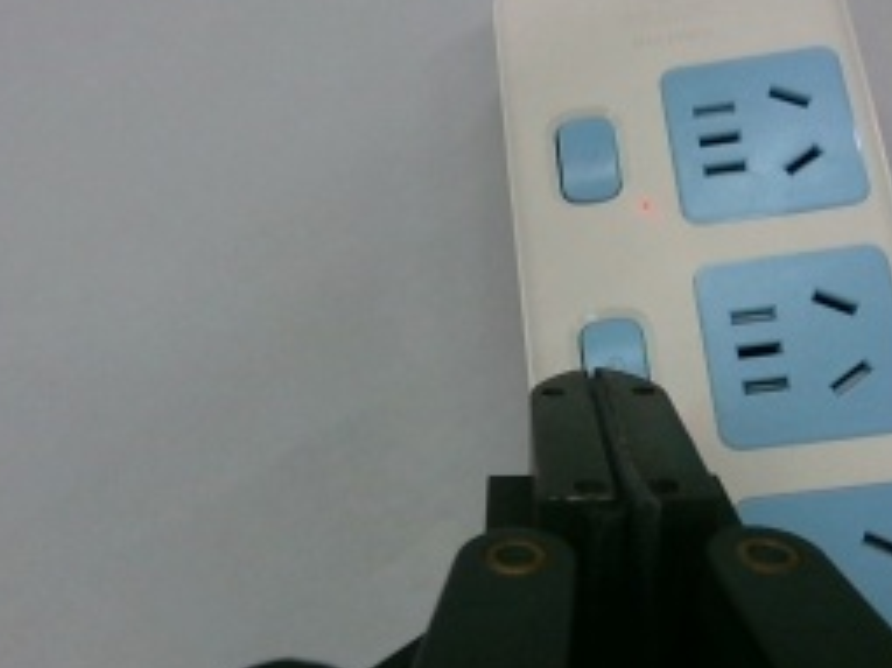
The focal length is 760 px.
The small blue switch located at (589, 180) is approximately one centimetre in width.
